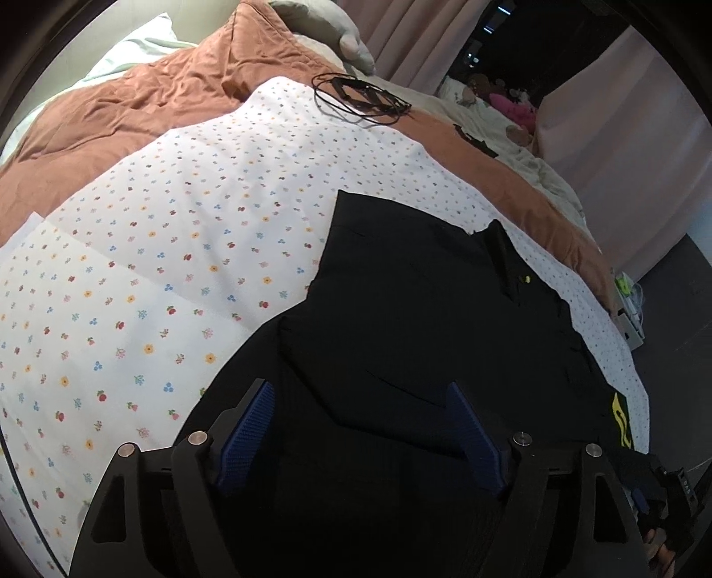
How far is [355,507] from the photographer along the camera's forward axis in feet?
0.439

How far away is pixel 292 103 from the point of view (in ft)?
1.328

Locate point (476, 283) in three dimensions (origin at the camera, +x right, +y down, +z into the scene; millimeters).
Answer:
(146, -32, 313)

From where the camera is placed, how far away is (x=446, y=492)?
158 mm

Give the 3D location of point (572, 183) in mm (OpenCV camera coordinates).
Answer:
(1126, -656, 981)

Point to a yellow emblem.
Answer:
[620, 420]

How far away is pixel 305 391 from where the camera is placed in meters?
0.165

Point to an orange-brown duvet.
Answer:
[147, 102]

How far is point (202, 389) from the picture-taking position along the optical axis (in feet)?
0.497

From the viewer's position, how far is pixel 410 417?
7.20 inches

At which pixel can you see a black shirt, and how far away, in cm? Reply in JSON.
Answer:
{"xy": [422, 311], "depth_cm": 24.6}

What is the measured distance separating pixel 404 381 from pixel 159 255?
0.230m

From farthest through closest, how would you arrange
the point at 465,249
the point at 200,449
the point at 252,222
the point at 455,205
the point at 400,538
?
the point at 455,205 → the point at 465,249 → the point at 252,222 → the point at 400,538 → the point at 200,449

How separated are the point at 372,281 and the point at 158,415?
0.196m

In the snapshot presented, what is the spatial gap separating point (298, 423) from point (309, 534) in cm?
7.0

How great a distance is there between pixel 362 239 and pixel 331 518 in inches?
9.41

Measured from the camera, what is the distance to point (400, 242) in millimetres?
289

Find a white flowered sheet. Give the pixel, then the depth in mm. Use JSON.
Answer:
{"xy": [178, 249], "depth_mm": 199}

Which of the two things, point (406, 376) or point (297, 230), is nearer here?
point (406, 376)

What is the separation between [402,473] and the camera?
0.157 meters

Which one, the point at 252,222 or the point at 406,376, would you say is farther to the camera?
the point at 252,222
